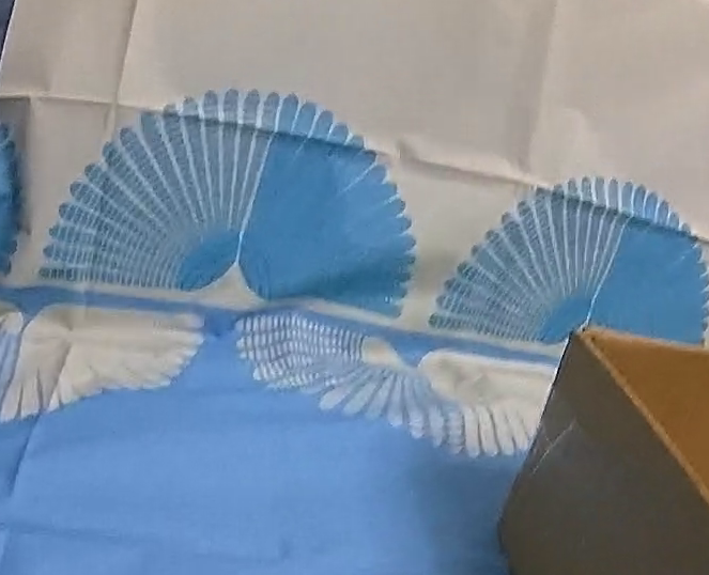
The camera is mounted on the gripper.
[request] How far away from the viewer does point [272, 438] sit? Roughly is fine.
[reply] In camera coordinates, point [272, 438] has a depth of 47 centimeters.
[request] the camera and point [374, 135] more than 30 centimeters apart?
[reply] yes
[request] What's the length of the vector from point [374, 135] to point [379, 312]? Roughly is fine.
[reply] The direct distance between point [374, 135] and point [379, 312] works out to 14 centimeters.
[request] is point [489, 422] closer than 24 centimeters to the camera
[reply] no
